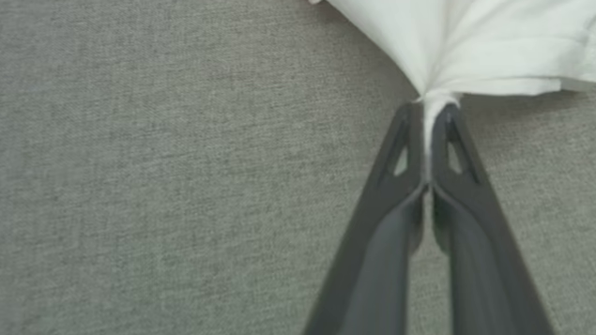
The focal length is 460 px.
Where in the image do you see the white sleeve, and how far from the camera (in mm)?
(482,16), 144 mm

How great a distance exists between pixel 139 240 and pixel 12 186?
50 millimetres

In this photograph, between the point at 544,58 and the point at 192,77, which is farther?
the point at 192,77

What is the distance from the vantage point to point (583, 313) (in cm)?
13.8

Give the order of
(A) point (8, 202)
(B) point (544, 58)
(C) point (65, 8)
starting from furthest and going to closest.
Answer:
(C) point (65, 8)
(A) point (8, 202)
(B) point (544, 58)

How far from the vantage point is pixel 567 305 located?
140mm

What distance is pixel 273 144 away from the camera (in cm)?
17.2

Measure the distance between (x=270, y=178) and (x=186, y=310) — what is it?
4.6 centimetres

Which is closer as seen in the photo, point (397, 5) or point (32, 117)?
point (397, 5)

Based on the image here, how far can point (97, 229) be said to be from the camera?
0.556 ft

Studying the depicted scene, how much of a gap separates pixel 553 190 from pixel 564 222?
11 mm

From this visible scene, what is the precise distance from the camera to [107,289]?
0.162 m

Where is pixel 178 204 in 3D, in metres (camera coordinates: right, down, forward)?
(-0.038, 0.011, 0.169)

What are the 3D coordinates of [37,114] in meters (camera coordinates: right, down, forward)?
(-0.093, -0.021, 0.190)

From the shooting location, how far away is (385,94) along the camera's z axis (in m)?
0.173

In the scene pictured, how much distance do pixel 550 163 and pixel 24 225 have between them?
0.178 meters

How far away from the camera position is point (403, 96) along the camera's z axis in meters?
0.172

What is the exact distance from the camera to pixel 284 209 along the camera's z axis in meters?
0.163
